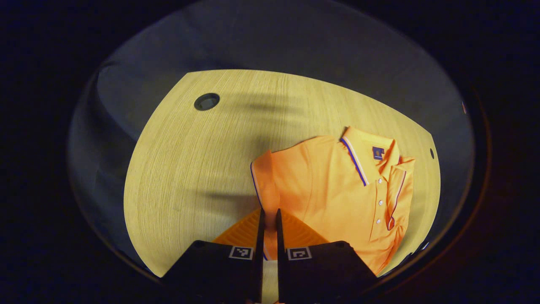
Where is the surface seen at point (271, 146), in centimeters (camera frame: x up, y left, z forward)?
(1.5, -0.2, 21.4)

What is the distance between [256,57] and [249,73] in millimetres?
58

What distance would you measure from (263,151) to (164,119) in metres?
0.235

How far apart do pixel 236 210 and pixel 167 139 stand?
19.7 cm

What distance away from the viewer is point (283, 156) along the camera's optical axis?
0.207 metres

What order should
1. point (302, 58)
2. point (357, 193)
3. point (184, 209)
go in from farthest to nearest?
point (302, 58) → point (357, 193) → point (184, 209)

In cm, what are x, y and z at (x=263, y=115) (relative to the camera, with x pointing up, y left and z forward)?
(8.2, 1.2, 23.7)

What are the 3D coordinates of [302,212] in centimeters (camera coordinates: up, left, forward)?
(-9.3, -4.7, 17.5)

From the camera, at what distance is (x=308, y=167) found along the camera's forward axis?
0.667 feet

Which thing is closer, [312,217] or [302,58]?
[312,217]

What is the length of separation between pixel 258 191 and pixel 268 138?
101 mm

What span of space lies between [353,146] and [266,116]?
17.2 cm

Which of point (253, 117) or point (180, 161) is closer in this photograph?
point (180, 161)

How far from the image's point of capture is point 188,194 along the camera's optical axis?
172mm

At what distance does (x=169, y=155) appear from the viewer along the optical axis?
192mm

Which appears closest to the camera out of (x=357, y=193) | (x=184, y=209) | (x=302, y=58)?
(x=184, y=209)

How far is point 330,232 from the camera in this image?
6.28 inches

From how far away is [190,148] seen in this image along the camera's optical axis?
0.201 meters

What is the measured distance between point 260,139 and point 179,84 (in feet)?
1.040

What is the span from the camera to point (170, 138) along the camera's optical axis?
20.4cm

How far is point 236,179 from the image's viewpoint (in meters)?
0.189

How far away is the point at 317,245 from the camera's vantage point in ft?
0.212

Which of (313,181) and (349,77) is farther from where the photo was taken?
(349,77)
